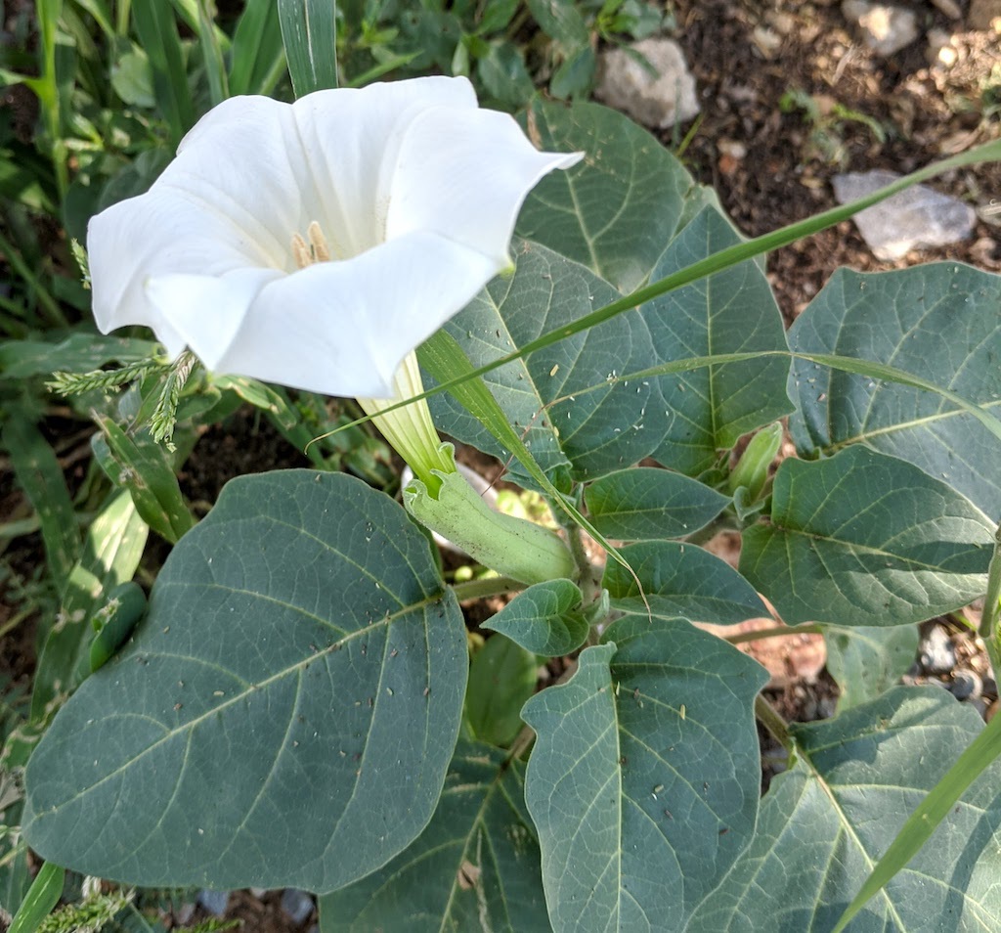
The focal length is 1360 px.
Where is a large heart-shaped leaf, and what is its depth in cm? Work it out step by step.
Pixel: (265, 702)
Opposite edges: (94, 873), (424, 540)
Apparent size = sqrt((424 - 94)^2 + (873 - 540)^2) = 469 px
True size: about 14.9 cm
Distance from the camera = focal length * true size / apparent size = 1360 * 14.9 / 469 = 43.2 cm
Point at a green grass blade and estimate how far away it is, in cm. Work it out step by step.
Pixel: (499, 424)
Opposite edges: (428, 340), (640, 589)
Apparent size = sqrt((640 - 428)^2 + (589 - 340)^2) = 327 px
True size: about 9.1 cm
Distance from the camera = focal length * true size / apparent size = 1360 * 9.1 / 327 = 37.8 cm
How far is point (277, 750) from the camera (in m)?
0.429
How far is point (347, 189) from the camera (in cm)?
39.7
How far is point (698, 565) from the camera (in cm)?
44.3
